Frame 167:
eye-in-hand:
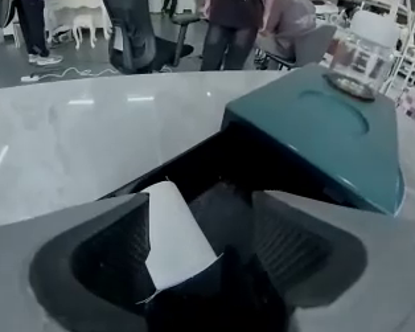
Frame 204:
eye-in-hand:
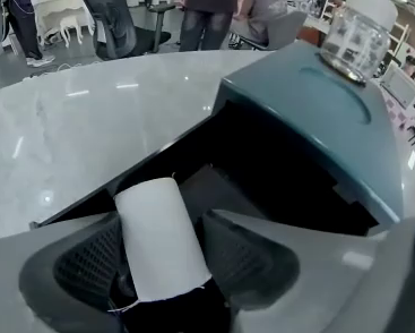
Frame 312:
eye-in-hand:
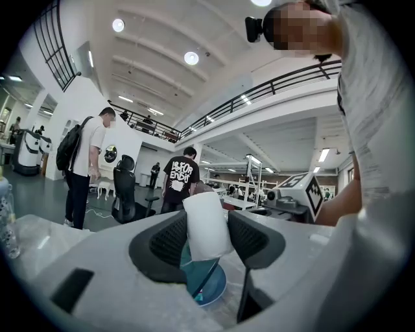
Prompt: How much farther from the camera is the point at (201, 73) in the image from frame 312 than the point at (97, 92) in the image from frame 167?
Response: 3.825 m

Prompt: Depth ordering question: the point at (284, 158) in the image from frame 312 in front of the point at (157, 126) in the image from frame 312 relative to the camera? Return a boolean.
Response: True

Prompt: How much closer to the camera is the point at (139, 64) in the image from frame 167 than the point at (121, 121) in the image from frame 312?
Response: 1.510 m

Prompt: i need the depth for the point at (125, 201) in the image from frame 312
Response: 0.992 m

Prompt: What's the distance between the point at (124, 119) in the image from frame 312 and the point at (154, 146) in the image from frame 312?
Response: 2.212 m

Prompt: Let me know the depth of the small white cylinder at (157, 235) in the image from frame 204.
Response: 0.085 m

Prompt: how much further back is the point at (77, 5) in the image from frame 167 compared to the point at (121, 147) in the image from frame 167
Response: 1.769 m

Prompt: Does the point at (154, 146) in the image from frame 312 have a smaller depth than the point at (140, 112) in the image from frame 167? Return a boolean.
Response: False

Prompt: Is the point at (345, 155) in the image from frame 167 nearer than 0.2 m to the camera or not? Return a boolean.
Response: True

